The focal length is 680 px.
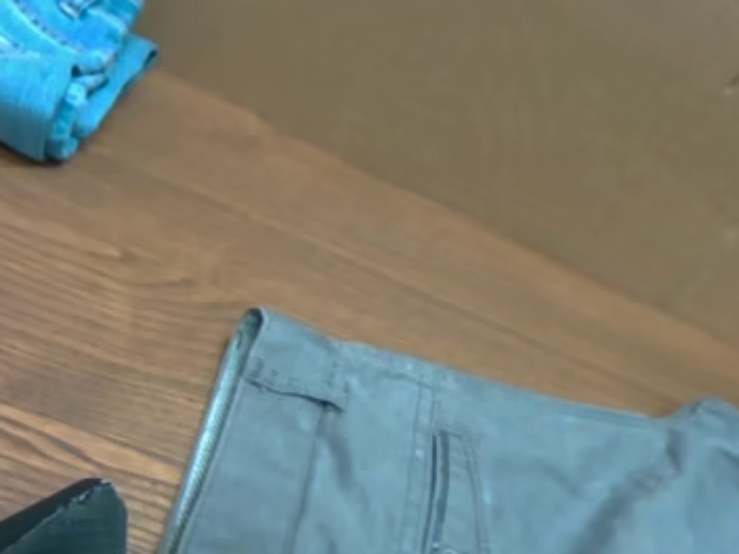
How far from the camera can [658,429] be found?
44.0 centimetres

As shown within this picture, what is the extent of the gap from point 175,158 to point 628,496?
0.362 meters

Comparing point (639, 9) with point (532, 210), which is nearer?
point (639, 9)

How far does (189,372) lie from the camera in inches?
13.16

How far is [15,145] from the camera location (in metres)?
0.400

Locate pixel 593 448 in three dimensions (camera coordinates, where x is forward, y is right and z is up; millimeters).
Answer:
(392, 133, -102)

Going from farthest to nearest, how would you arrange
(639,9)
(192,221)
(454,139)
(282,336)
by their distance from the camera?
(454,139), (639,9), (192,221), (282,336)

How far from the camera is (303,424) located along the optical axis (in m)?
0.314

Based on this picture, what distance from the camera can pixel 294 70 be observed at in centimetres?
57.4

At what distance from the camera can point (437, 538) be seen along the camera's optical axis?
0.974 ft

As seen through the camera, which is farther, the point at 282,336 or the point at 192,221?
the point at 192,221

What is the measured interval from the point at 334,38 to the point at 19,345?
0.355 meters

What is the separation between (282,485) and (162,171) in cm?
25.1

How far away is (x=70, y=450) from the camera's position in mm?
277

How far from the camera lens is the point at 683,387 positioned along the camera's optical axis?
55.5 centimetres

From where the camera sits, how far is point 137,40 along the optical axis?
52.1 centimetres

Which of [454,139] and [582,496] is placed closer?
[582,496]

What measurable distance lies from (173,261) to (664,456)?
321mm

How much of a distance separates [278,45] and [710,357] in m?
0.490

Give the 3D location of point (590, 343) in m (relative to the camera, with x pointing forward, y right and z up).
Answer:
(0.540, 0.181, -0.054)

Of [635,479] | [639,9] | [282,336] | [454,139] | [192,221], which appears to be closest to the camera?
[282,336]

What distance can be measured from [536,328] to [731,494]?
178 millimetres

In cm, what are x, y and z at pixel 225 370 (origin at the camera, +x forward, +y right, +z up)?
(33.0, -6.6, -4.4)
